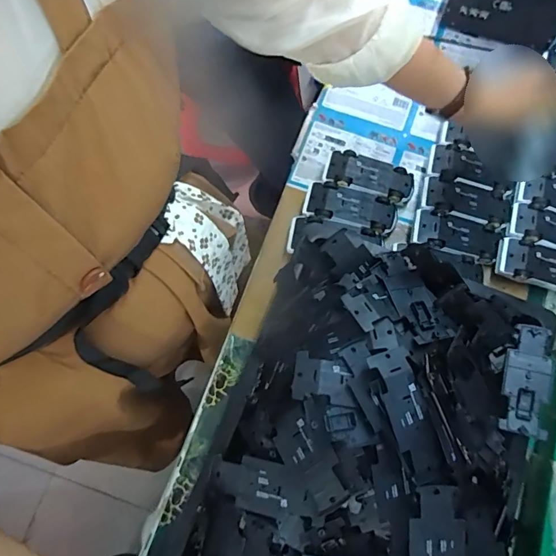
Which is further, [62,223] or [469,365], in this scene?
[469,365]

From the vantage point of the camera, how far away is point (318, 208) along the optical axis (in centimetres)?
59.8

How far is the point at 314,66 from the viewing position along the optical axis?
44.5 cm

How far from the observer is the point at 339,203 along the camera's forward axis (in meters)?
0.597

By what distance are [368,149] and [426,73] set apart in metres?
0.222

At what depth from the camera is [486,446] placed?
0.444 m

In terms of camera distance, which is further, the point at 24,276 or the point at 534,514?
the point at 534,514

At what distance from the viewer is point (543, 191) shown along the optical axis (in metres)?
0.595

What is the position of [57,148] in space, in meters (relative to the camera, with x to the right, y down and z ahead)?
(-0.101, -0.059, 0.204)

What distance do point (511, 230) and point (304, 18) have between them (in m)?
0.388

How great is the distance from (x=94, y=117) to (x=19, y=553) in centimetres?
39.6

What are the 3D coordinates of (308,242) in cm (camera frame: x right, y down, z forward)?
(3.6, -4.2, 51.0)

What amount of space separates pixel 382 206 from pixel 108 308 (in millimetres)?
402

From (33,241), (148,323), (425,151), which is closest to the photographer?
(33,241)

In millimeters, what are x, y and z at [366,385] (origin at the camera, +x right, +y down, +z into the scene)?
(87, 104, 413)

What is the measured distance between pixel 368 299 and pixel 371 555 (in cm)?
26.2

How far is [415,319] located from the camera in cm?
45.4

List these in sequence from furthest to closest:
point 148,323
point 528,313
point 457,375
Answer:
point 528,313
point 457,375
point 148,323

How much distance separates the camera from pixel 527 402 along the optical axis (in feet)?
1.462

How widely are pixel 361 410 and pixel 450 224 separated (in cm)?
30.4

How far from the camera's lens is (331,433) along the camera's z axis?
39.7 centimetres

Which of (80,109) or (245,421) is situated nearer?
(80,109)

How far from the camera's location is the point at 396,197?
60.6 centimetres
